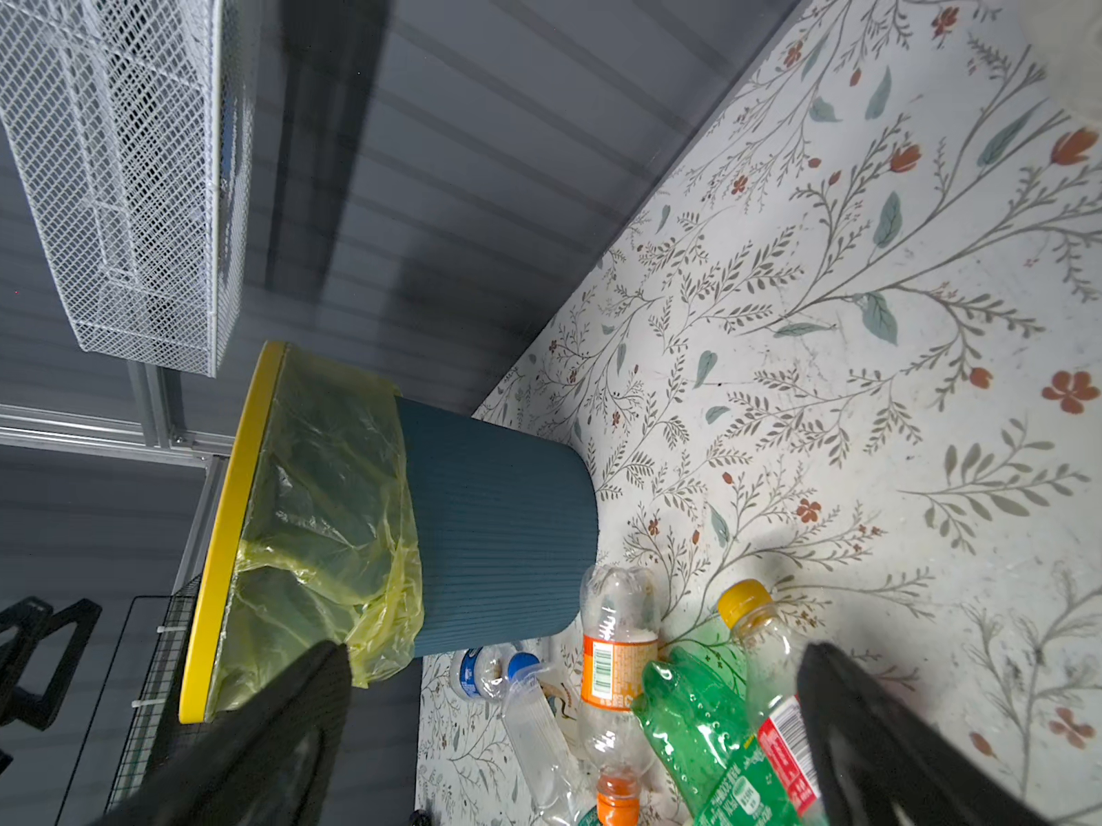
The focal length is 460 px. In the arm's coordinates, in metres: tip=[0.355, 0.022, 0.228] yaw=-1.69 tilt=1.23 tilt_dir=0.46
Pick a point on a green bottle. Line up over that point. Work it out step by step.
Green bottle: pixel (688, 710)
Where the gripper would land: (982, 649)
Offset right in the image ~ -0.145 m
Offset up in the image ~ -0.032 m
Image right, in the arm's axes = (cos(yaw), sin(yaw)) = (cos(-1.69), sin(-1.69)) = (-0.119, -0.993)
Image up, in the arm's axes = (-sin(yaw), cos(yaw)) = (0.993, -0.119)
Move = offset right * image right + offset up * image up = -0.145 * (-0.119, -0.993) + (-0.032) * (0.993, -0.119) = (-0.015, 0.148) m
Goal = tip + move = (0.355, 0.022) + (-0.015, 0.148) = (0.340, 0.170) m
Length of the move = sqrt((-0.015)**2 + 0.148**2) = 0.149 m
Lined up before the move (within 0.02 m)? 0.149 >= 0.02, so no
